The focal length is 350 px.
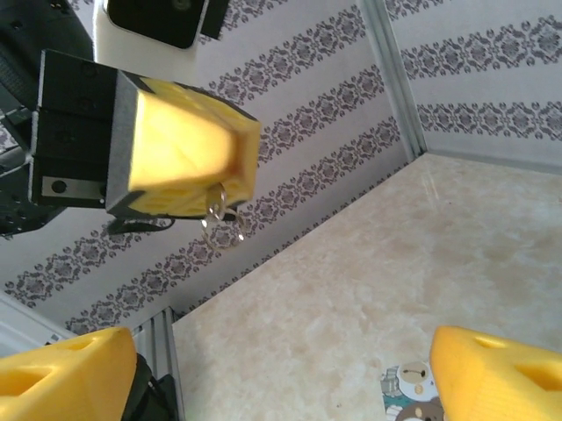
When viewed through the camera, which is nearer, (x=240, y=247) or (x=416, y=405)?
(x=416, y=405)

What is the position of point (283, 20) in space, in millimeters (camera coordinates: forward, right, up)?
(711, 4, 402)

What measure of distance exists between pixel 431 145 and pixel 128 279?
0.783 m

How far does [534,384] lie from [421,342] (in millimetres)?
413

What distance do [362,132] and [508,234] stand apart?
0.434 meters

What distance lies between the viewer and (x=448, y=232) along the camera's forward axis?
57.4cm

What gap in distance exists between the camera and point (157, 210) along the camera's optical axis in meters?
0.143

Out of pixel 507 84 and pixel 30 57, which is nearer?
pixel 30 57

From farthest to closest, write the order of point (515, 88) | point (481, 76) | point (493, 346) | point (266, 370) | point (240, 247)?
point (240, 247)
point (481, 76)
point (515, 88)
point (266, 370)
point (493, 346)

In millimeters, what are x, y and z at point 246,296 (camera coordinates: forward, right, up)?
(685, -69, -164)

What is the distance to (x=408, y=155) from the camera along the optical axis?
2.995 feet

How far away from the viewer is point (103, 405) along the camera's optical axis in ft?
0.255

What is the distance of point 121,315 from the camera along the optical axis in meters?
0.751

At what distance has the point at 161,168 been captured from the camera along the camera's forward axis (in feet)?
0.376

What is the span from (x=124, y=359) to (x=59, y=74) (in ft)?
0.402

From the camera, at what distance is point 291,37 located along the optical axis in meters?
0.726

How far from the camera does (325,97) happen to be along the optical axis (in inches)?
31.12

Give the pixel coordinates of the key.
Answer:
(219, 218)
